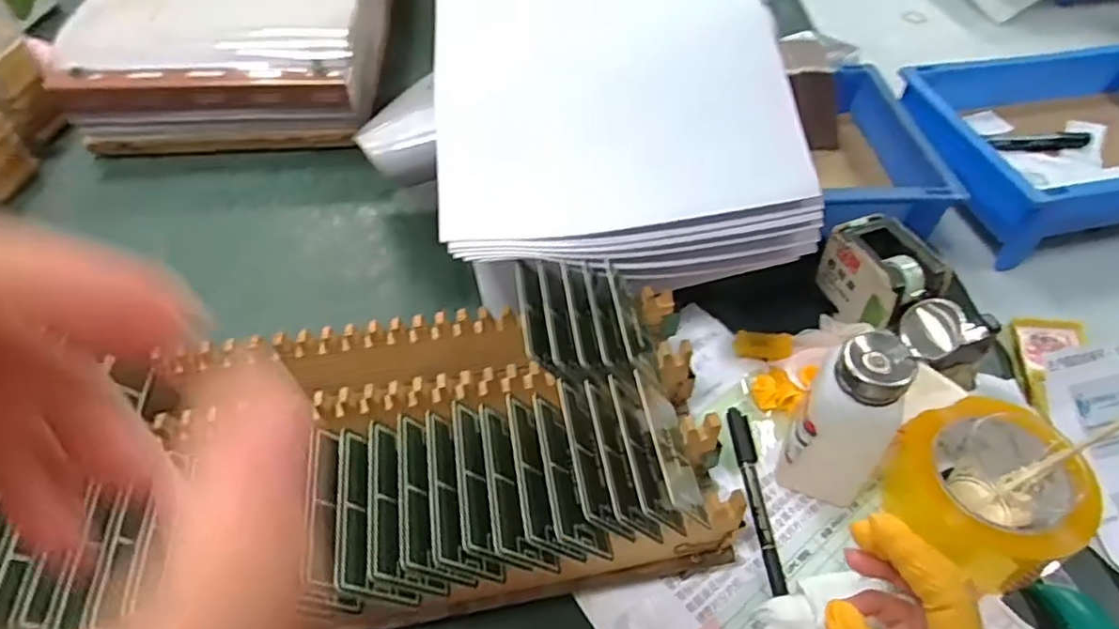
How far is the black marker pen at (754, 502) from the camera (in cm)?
43.5
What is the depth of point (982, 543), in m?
0.367
